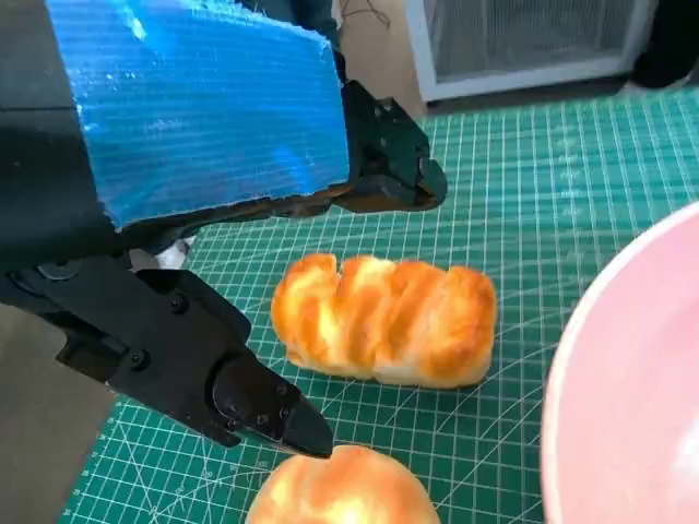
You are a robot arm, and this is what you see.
Could you tell me the width of the bread at 409,321? [meters] Leave out the unit. 0.058
The pink bowl at 619,437 from the bread at 409,321, distance? [meters] Leave out the unit. 0.087
What's the physical length of the bread at 409,321? [meters] Leave out the unit. 0.107
